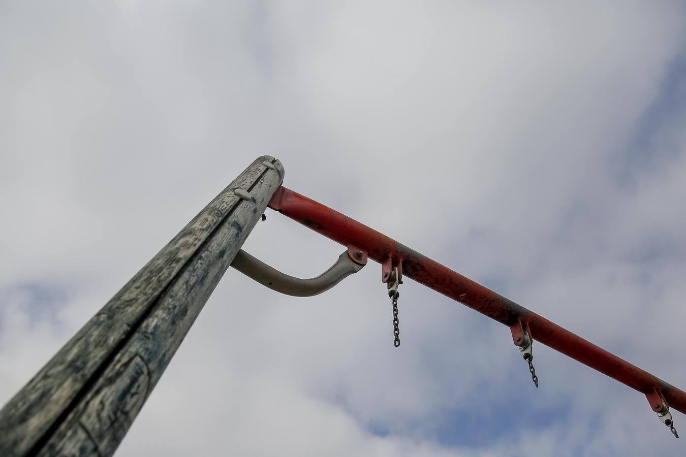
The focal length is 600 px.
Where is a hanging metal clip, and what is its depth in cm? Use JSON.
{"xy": [393, 292], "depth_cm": 176.8}
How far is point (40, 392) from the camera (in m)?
0.775
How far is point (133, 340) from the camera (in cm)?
87.4
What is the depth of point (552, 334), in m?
2.092
